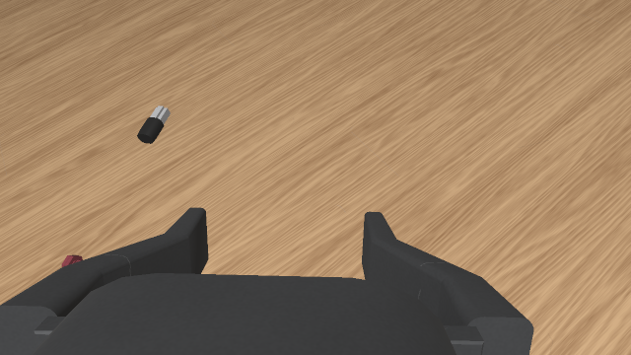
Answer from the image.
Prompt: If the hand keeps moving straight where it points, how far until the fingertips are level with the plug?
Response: Estimated 21.9cm.

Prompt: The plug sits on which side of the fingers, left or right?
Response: Pretty sure it's left.

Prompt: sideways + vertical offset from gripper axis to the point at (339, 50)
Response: Adjust 3.1cm to the right and 6.1cm up.

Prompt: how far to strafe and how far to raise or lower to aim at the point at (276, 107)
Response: Needs 2.4cm to the left and 1.5cm up to point at the point at (276, 107).

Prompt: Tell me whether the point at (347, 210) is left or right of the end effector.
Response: From what I can see, right.

